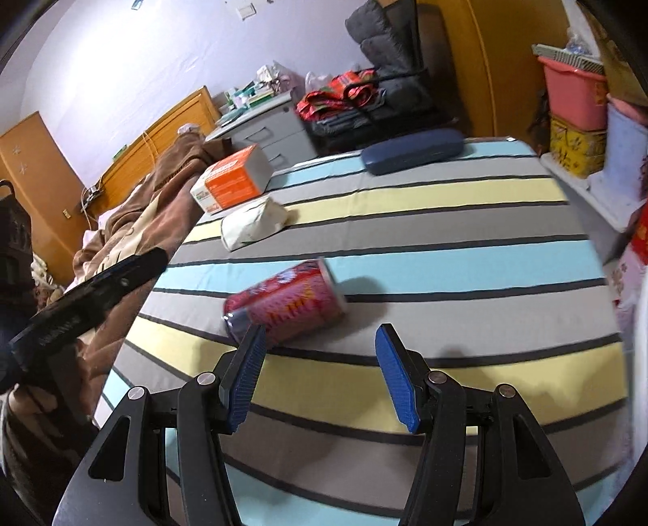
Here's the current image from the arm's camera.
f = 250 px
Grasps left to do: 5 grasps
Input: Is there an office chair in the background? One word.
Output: Yes
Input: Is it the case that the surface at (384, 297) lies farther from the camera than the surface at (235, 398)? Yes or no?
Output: Yes.
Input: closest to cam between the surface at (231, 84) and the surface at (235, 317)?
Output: The surface at (235, 317), I think.
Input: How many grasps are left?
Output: There are 5 grasps left to do.
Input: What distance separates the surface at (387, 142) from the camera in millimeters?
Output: Depth: 290 millimeters.
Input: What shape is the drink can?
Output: The drink can is a cylinder.
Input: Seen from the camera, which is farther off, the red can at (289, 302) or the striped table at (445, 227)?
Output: I think the striped table.
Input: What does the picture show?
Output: A robot gripper with blue-tipped fingers reaches over a striped surface holding a can lying on its side, a small box and a few other items in a cluttered room.
